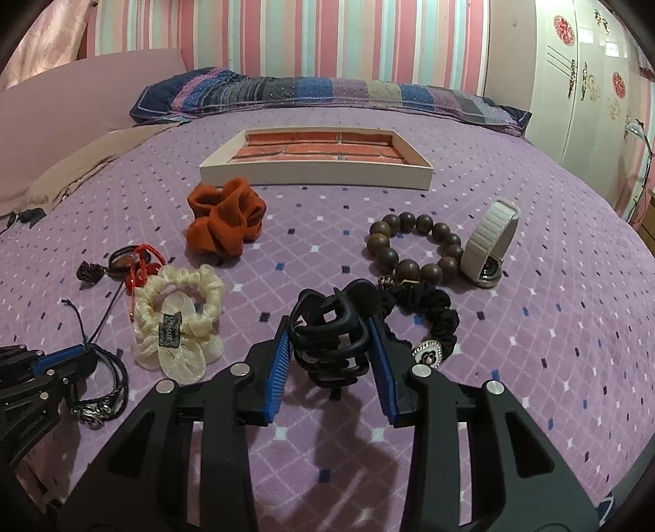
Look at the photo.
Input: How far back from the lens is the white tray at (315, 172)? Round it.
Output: approx. 13 in
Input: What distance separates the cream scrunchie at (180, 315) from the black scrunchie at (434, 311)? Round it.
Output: approx. 7 in
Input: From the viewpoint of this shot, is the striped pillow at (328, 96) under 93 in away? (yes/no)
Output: yes
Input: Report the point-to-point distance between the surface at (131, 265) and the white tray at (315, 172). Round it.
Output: approx. 10 in
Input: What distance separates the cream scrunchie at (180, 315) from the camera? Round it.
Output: approx. 6 in
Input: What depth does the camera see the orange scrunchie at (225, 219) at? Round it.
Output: approx. 7 in
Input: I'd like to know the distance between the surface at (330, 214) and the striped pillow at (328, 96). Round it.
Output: approx. 39 in
